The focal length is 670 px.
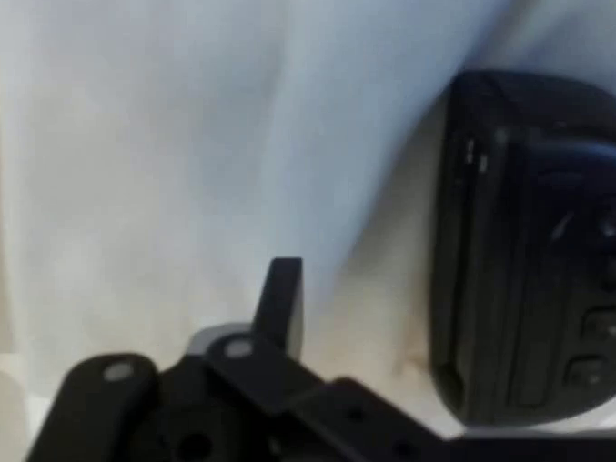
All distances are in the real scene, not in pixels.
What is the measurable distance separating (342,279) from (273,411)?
9.8 centimetres

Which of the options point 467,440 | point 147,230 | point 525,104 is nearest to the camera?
point 467,440

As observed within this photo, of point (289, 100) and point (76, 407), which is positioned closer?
point (76, 407)

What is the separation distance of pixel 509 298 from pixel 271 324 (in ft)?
0.225

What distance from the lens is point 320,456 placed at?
0.088 m

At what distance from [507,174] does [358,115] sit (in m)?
0.041

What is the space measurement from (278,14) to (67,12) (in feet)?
0.162

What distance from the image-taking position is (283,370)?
4.28 inches

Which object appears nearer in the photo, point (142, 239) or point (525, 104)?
point (525, 104)

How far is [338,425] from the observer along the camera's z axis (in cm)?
8.9

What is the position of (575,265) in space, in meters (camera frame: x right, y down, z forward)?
(0.066, 0.008, 0.160)

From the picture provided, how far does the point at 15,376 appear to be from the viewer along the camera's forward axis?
210 mm

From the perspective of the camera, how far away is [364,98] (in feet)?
0.547

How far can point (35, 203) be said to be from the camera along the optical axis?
7.18 inches

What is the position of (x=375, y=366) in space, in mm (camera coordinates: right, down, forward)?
(21, 42, 206)

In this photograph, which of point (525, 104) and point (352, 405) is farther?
point (525, 104)

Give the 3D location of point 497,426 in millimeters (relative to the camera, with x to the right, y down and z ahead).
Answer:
(53, 55, 185)

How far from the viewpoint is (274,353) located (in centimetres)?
11.5

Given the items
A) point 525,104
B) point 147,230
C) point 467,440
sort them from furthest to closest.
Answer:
point 147,230
point 525,104
point 467,440

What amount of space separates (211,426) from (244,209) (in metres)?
0.076

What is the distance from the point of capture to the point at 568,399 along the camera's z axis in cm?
17.9

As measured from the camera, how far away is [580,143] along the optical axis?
150 mm
